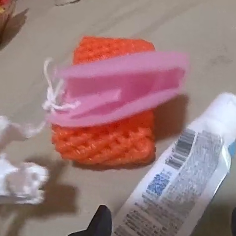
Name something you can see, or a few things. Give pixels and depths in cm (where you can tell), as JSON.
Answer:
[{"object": "white squeeze tube", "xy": [183, 181], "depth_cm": 13.3}, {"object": "pink paper bag", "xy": [124, 93], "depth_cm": 13.6}, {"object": "orange foam net", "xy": [108, 145]}]

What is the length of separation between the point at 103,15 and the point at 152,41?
0.432 feet

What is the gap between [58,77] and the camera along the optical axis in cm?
15.4

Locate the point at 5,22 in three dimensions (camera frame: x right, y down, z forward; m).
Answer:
(-0.262, -0.216, 0.484)

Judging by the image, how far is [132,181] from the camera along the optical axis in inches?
6.13

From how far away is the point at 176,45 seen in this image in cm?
22.5

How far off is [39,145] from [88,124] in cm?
9.6

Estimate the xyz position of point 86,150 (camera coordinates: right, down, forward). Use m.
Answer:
(-0.020, 0.020, 0.152)

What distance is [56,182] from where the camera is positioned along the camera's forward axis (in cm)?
18.3

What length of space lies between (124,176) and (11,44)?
431 millimetres

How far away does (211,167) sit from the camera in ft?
0.420

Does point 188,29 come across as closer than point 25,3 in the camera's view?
Yes

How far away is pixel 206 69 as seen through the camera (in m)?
0.189

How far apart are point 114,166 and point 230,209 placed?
83 mm

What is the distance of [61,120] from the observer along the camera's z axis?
0.496ft

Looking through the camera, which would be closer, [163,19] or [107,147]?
[107,147]

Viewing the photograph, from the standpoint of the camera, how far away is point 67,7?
45.4 centimetres

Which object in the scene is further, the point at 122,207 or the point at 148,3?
the point at 148,3
